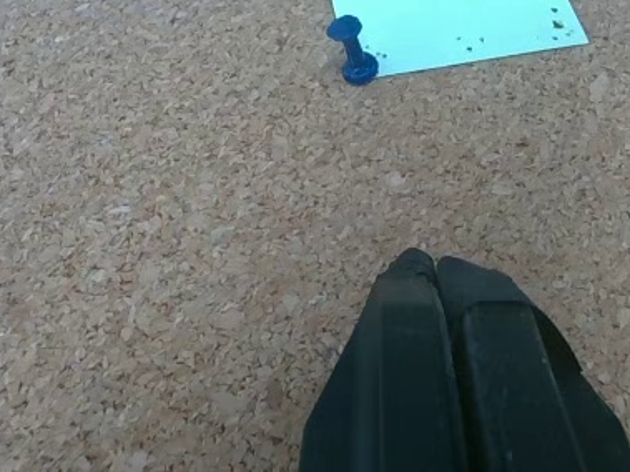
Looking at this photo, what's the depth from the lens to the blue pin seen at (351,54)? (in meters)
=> 0.13 m.
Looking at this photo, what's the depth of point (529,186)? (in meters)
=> 0.11 m.
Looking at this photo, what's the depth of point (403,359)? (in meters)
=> 0.07 m.
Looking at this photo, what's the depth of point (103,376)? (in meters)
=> 0.10 m.
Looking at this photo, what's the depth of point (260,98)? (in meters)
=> 0.13 m.
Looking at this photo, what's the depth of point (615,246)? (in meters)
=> 0.11 m.
